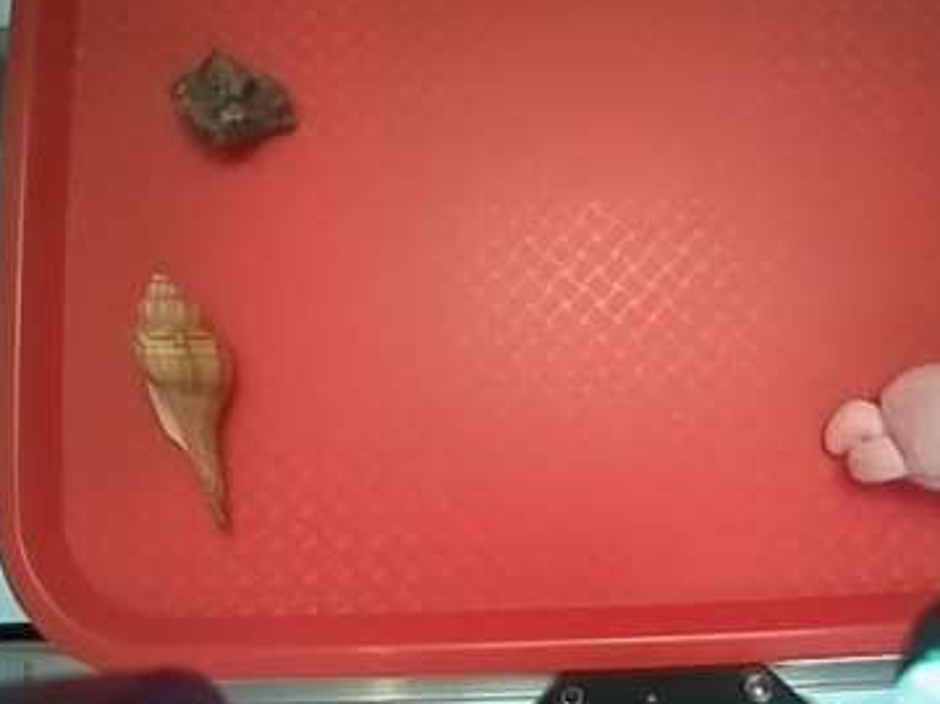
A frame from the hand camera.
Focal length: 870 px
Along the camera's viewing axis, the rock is eleven inches out.
